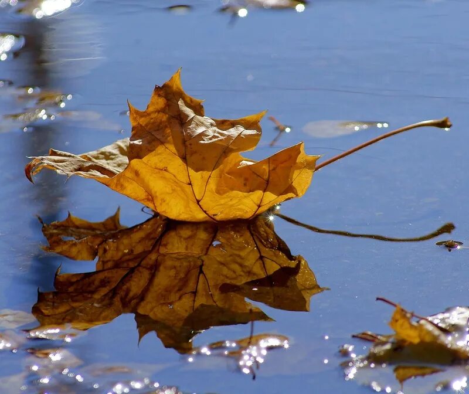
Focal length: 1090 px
the point at 121,64 depth: 61.8 cm
camera range to the small floating leaf at pixel 339,127: 50.6 cm
lens-to-point at 303,286 distance: 37.5 cm
the point at 425,314 distance from viewpoint: 35.5 cm
distance from camera to the point at 10,156: 48.5 cm
